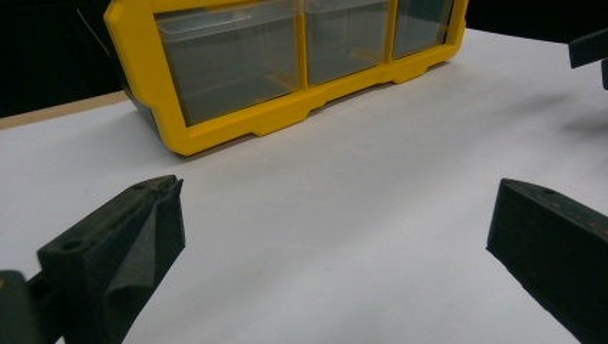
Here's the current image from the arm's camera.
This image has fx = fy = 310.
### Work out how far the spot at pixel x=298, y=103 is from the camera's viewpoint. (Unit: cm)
Approximately 29.2 cm.

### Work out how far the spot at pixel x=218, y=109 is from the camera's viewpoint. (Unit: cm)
Approximately 25.6 cm.

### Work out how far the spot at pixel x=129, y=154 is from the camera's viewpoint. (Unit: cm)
Approximately 26.6 cm.

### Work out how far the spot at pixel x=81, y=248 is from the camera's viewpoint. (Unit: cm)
Approximately 5.6 cm.

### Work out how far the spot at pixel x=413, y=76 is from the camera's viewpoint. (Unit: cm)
Approximately 38.6 cm.

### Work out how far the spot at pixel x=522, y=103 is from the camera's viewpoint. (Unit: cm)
Approximately 32.4 cm.

